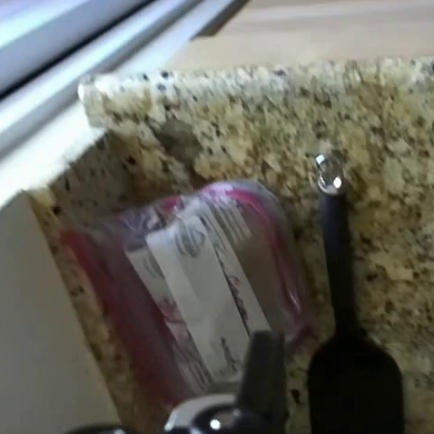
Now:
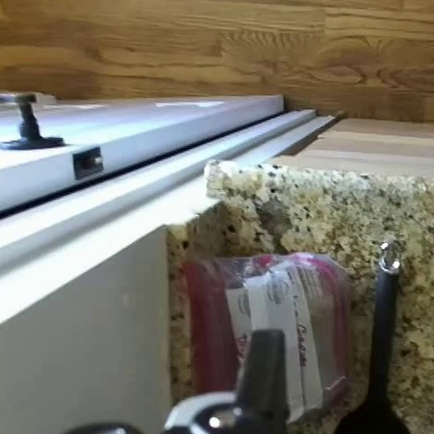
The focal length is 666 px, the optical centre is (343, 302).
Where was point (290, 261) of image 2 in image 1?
[201, 201]
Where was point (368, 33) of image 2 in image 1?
out of view
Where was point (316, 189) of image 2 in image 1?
[220, 98]
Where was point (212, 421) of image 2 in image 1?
on the gripper
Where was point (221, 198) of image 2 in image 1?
[108, 126]
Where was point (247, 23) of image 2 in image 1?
out of view
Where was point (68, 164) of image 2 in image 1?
out of view
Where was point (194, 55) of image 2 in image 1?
out of view
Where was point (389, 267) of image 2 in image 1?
[329, 186]
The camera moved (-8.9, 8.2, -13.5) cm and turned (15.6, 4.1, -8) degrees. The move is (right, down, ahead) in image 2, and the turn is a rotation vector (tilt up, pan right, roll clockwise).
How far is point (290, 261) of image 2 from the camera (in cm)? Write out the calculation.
In image 1: (201, 201)
Lens distortion: small
Without the rotation = (201, 201) rotated by (-15.6, -4.1, 8) degrees = (155, 360)
Disparity in x = 155 − 290 = -135 px
Pixels from centre = 155 − 343 = -188 px
Depth = (focal length × move right − pixels from centre × move ahead) / disparity = (666 × (-8.9) − (-188) × (-13.5)) / (-135) = (-5927.4 − 2538) / (-135) = -8465.4 / (-135) = 62.7 cm
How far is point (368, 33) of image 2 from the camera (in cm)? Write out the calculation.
In image 1: out of view, so can't triangulate
Depth ≈ 141.5 cm
